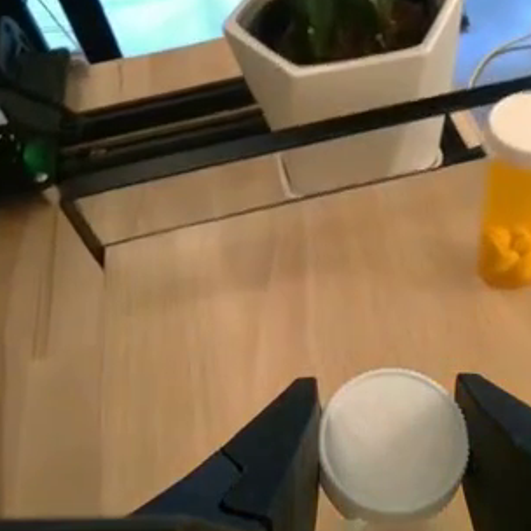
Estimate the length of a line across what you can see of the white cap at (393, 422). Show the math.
Actual span ≈ 2.5 cm
Endpoints: (393, 369), (393, 519)
Span in the image = 519 − 369 = 150 px
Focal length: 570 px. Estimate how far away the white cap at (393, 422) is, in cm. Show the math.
Depth = focal length × actual span ÷ span in the image = 570 × 2.5 ÷ 150 = 9.5 cm
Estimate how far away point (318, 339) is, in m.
0.189
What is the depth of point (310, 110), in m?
0.321
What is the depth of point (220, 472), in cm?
6.8
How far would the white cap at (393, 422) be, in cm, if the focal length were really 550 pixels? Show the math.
Depth = focal length × actual span ÷ span in the image = 550 × 2.5 ÷ 150 = 9.2 cm
